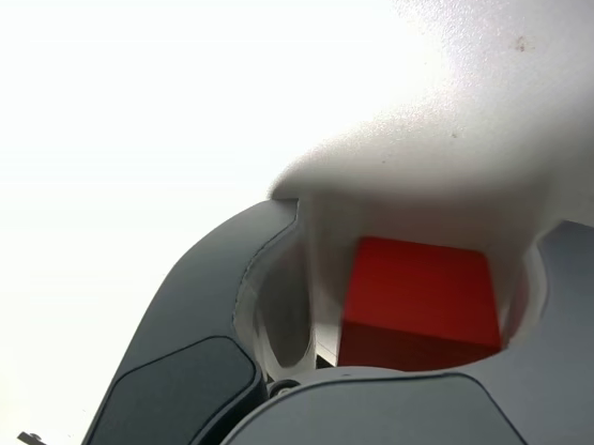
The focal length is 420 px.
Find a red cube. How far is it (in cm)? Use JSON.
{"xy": [419, 305], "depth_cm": 11.1}
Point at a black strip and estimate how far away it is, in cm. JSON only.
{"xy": [24, 438], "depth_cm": 32.6}
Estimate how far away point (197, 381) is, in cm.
6.9
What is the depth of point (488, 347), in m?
0.100
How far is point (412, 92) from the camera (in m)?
0.109
